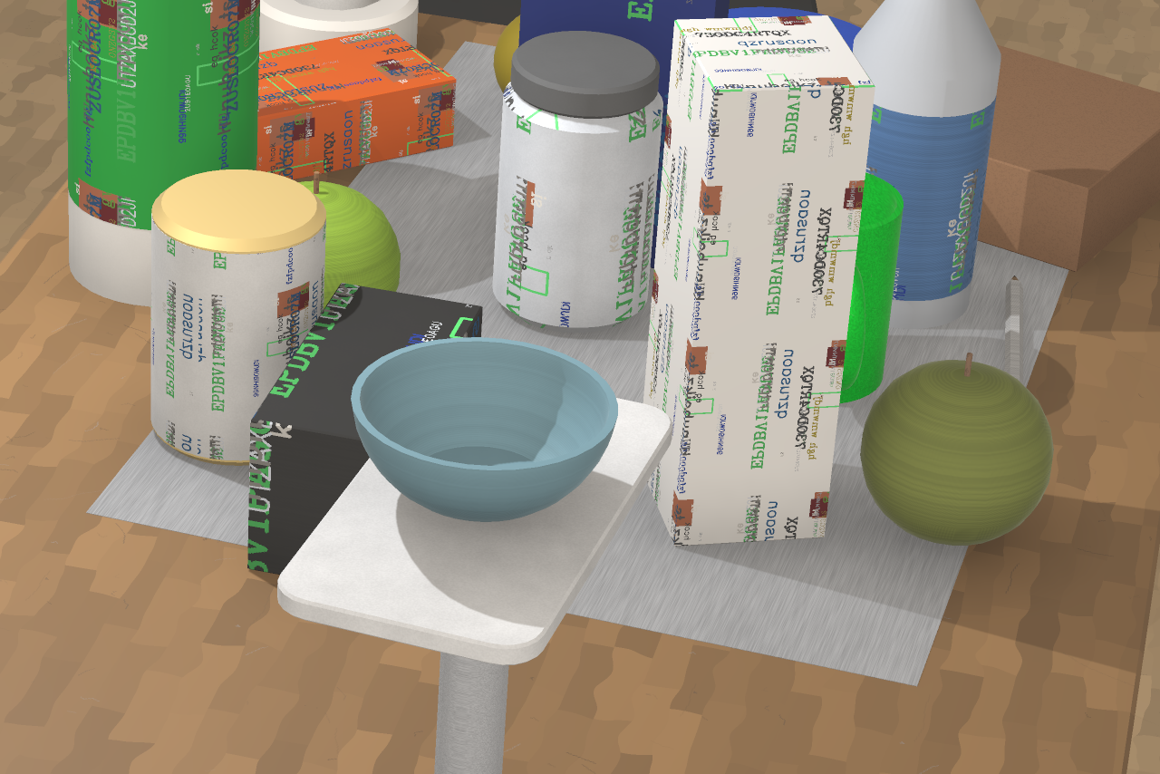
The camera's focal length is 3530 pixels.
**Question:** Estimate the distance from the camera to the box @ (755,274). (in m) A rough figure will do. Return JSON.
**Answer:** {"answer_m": 1.4}

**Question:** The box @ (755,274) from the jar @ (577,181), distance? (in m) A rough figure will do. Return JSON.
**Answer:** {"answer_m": 0.2}

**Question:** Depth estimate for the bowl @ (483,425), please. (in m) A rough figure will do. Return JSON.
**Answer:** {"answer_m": 1.3}

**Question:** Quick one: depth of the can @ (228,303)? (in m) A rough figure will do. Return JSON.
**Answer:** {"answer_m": 1.5}

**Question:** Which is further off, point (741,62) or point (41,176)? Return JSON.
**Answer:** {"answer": "point (41,176)"}

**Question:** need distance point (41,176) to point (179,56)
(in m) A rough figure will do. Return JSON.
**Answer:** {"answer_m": 2.2}

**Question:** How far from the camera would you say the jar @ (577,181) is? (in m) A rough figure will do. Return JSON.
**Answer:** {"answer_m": 1.6}

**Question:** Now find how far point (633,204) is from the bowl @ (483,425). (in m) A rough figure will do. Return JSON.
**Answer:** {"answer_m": 0.4}

